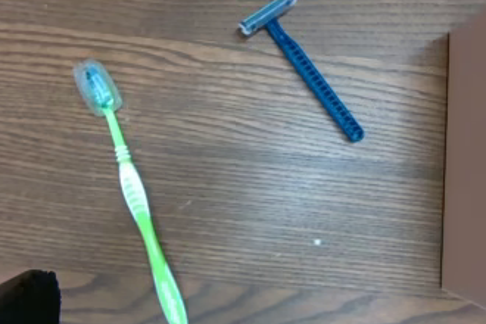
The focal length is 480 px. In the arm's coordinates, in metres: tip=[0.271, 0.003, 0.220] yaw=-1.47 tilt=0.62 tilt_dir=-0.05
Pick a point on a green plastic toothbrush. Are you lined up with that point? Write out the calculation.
Green plastic toothbrush: pixel (94, 81)
Spot straight below the gripper: (246, 232)
Gap right in the picture ~ -0.098 m
Gap up in the picture ~ 0.094 m
Picture right, in the arm's axes = (cos(yaw), sin(yaw)) = (cos(-1.47), sin(-1.47)) = (0.101, -0.995)
Picture up, in the arm's axes = (-sin(yaw), cos(yaw)) = (0.995, 0.101)
Move = gap right * picture right + gap up * picture up = -0.098 * (0.101, -0.995) + 0.094 * (0.995, 0.101) = (0.084, 0.107) m
Target = tip + move = (0.271, 0.003) + (0.084, 0.107) = (0.355, 0.110) m
Distance to move = sqrt(0.084**2 + 0.107**2) = 0.136 m
Lined up (within 0.02 m)? 0.136 >= 0.02, so no
